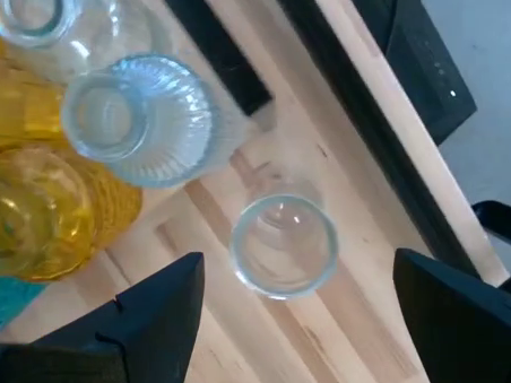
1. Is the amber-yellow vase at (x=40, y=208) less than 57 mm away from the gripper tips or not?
no
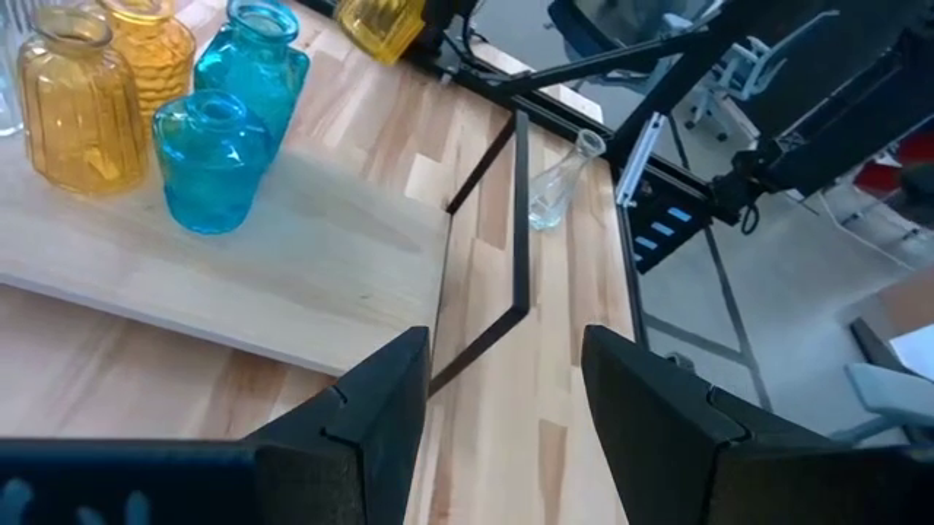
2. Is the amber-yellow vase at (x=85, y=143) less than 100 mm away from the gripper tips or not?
no
